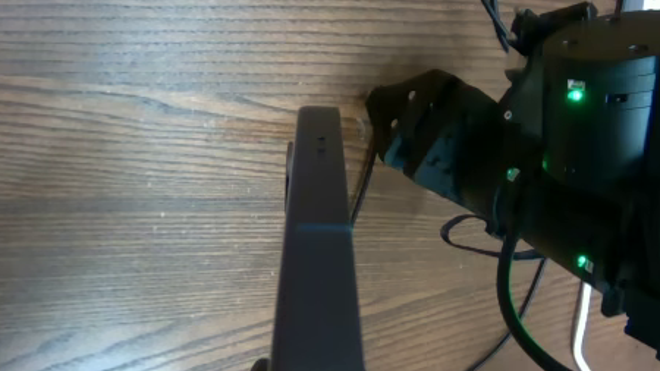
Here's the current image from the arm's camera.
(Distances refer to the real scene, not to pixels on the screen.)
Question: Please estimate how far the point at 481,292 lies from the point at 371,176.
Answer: 18.3 centimetres

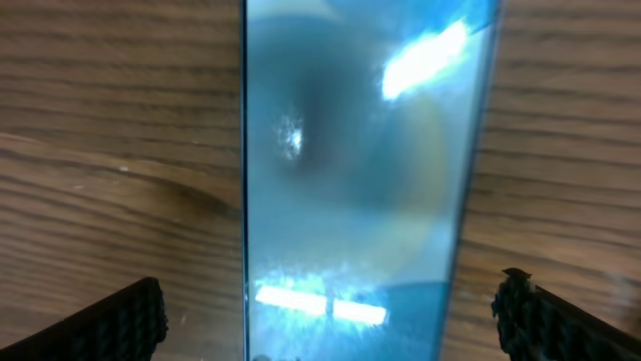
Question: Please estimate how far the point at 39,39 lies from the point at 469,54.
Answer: 13.9 centimetres

